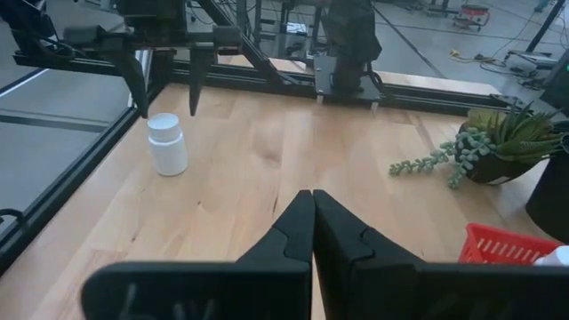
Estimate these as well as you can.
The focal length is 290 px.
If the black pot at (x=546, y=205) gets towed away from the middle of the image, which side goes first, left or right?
right
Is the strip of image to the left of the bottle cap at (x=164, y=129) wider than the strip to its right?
no
